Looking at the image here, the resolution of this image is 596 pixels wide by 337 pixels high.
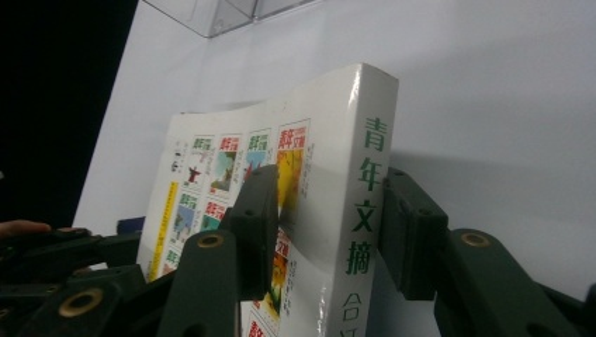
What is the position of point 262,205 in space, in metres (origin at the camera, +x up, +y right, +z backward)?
(-0.009, -0.009, -0.075)

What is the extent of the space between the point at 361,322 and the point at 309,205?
0.111 feet

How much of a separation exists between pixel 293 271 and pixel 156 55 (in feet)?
1.323

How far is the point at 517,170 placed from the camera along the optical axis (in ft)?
0.345

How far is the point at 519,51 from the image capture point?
114 millimetres

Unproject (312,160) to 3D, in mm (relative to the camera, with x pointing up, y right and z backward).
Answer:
(2, 4, -91)

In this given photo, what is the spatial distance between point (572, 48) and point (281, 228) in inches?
4.52

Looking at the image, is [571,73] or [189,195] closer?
[571,73]

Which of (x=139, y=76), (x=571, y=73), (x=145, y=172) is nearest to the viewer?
(x=571, y=73)

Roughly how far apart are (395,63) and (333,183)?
0.095 m

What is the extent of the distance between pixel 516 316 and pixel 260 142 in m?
0.101

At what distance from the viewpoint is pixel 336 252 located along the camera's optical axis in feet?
0.256

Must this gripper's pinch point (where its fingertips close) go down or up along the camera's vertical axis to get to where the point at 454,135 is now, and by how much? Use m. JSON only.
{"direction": "up", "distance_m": 0.020}

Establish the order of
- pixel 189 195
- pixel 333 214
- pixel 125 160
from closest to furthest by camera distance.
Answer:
pixel 333 214
pixel 189 195
pixel 125 160

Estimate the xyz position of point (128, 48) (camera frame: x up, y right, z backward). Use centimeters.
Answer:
(20.0, -28.0, -50.3)

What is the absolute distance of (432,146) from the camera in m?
0.128

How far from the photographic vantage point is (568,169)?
96 millimetres

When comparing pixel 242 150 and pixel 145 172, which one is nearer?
pixel 242 150

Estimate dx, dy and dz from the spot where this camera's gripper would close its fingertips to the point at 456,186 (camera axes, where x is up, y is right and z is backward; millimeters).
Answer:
(0, 52, -6)

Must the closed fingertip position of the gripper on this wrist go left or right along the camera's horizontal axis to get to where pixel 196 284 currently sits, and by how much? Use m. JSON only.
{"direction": "left", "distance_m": 0.027}

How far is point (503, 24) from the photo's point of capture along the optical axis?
0.392ft

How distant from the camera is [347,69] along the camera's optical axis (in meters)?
0.085

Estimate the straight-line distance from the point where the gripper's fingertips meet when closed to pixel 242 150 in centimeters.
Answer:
5.1

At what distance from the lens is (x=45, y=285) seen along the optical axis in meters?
0.178

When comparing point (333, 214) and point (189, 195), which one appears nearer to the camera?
point (333, 214)

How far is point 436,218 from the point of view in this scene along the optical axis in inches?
2.65
